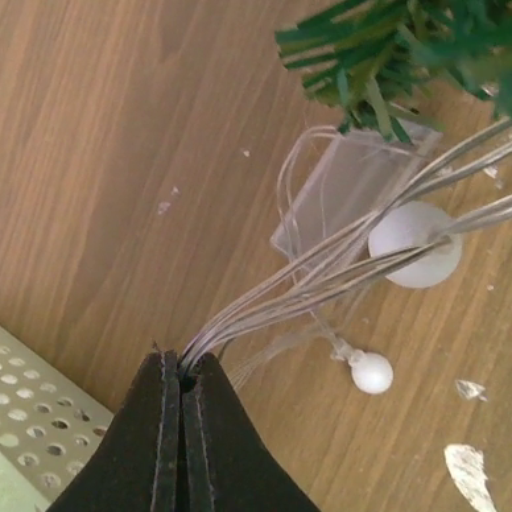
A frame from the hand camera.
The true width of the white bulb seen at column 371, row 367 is 0.6 inches.
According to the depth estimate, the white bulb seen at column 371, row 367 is 8.2 inches from the camera.
